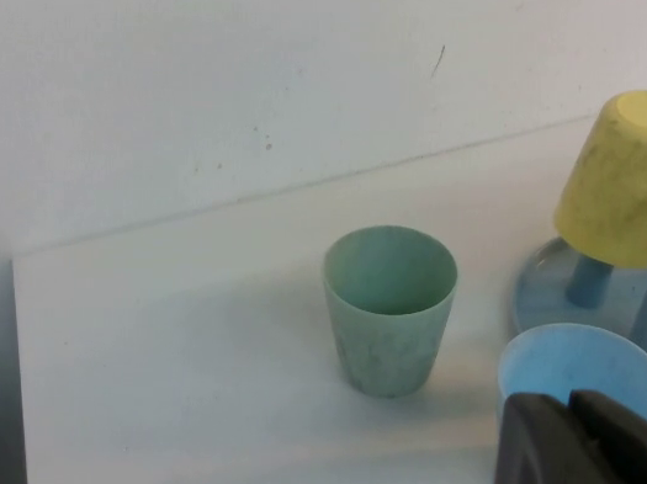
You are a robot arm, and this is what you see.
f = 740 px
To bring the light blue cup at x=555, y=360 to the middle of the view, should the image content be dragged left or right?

Left

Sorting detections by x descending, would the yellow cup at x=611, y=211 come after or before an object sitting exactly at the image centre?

Before

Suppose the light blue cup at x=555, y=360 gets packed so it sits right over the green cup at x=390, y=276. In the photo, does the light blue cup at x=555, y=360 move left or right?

Left

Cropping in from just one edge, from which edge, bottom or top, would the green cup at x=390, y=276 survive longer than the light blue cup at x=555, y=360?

Bottom

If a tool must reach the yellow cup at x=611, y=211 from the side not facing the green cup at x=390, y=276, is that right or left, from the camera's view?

Right

